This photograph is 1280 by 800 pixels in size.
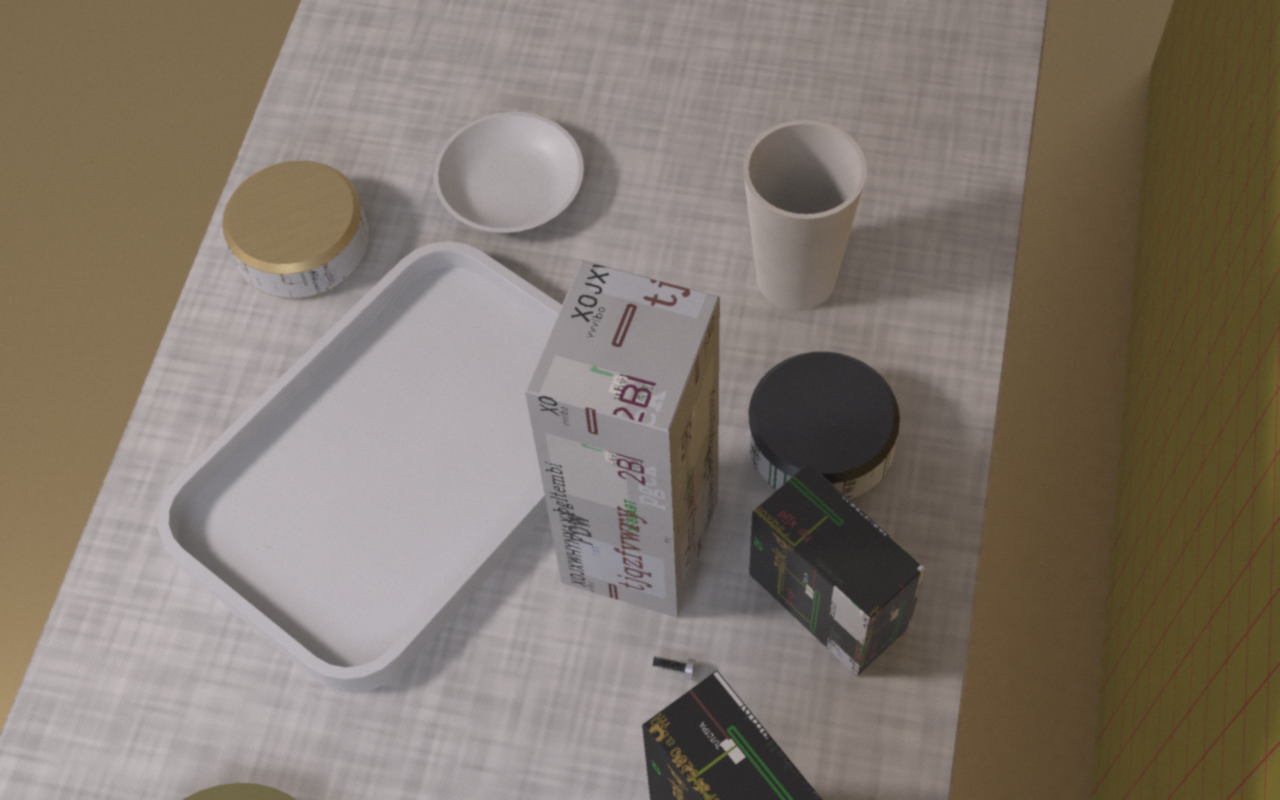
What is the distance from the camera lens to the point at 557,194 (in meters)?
1.059

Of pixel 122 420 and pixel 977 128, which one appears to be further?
pixel 122 420

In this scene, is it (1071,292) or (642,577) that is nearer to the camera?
(642,577)

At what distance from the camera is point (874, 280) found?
102.6cm

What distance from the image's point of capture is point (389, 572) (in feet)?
3.076

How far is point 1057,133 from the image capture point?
197.8 cm

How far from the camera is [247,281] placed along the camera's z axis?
1.036 meters

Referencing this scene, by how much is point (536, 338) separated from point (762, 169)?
6.67 inches

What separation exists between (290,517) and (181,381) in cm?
12.0

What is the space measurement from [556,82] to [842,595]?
0.440 meters

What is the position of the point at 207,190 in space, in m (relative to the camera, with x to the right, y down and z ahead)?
(-0.509, -0.247, 1.981)

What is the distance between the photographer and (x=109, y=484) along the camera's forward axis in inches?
38.39

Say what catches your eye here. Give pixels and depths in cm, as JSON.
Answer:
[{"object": "can", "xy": [823, 422], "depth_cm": 93.8}]

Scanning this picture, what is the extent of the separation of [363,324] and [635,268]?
16.9cm

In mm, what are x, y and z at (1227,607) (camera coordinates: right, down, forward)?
(406, 143, 1163)

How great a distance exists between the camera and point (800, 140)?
0.960 m

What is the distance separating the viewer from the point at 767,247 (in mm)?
962

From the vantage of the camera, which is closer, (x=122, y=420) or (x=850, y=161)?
(x=850, y=161)
